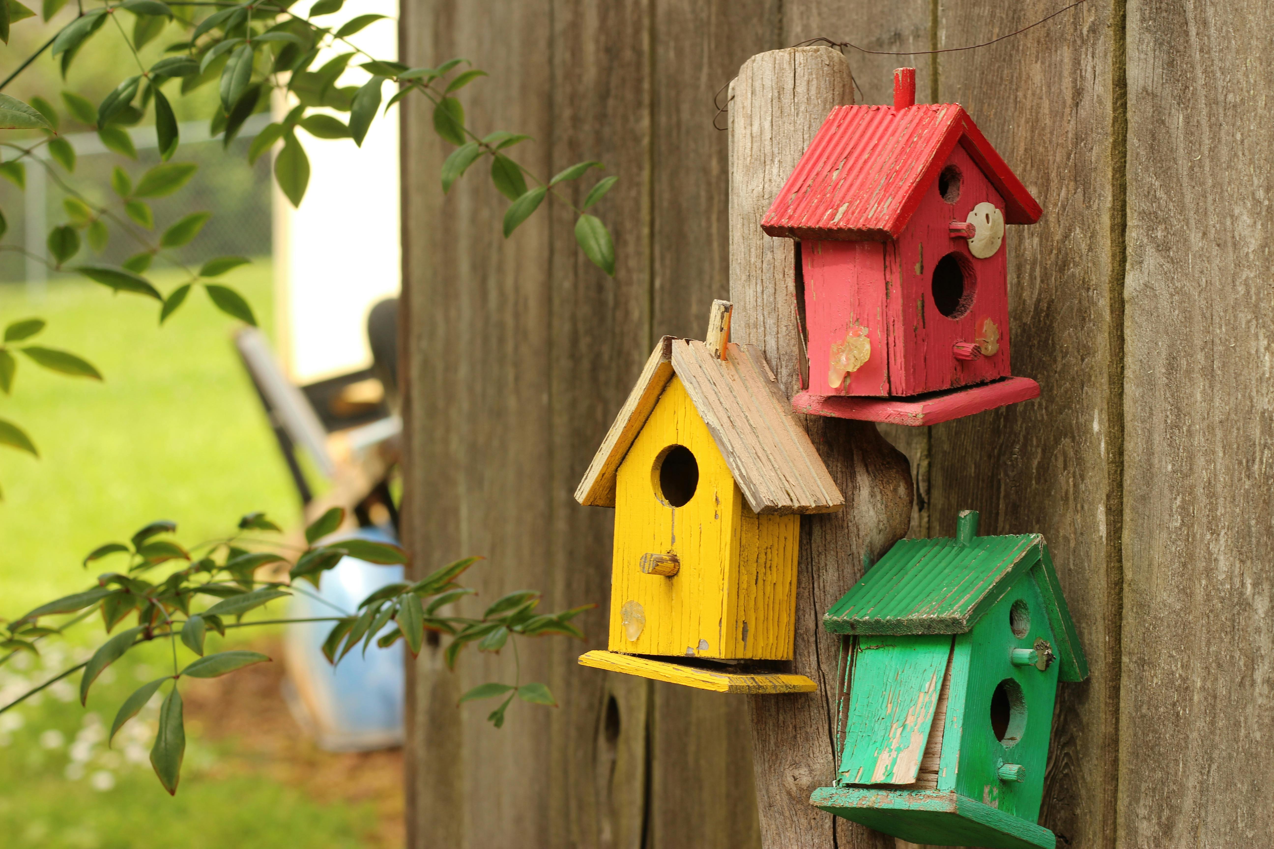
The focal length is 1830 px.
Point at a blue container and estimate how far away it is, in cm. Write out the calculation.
Pixel: (355, 677)
Edge pixels: (340, 537), (348, 749)
Apparent size = √((348 − 340)² + (749 − 537)²) = 212 px
True size ≈ 35.0 cm
Distance from the camera = focal length × true size / apparent size = 1830 × 35.0 / 212 = 302.1 cm
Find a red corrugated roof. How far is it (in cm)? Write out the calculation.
Pixel: (883, 172)
Edge pixels: (766, 213), (995, 152)
Apparent size = √((995 − 766)² + (213 − 152)²) = 237 px
True size ≈ 12.2 cm
Distance from the camera = focal length × true size / apparent size = 1830 × 12.2 / 237 = 94.2 cm
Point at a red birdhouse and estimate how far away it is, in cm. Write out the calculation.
Pixel: (904, 261)
Edge pixels: (896, 73), (914, 424)
Apparent size = √((914 − 896)² + (424 − 73)²) = 351 px
True size ≈ 18.2 cm
Distance from the camera = focal length × true size / apparent size = 1830 × 18.2 / 351 = 94.9 cm
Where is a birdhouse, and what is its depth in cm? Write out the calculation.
Pixel: (706, 519)
Edge pixels: (702, 687), (717, 302)
Apparent size = √((717 − 702)² + (687 − 302)²) = 385 px
True size ≈ 20.4 cm
Distance from the camera = focal length × true size / apparent size = 1830 × 20.4 / 385 = 97.0 cm
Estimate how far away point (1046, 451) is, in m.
1.030
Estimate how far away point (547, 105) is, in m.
1.457
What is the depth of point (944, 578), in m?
0.949
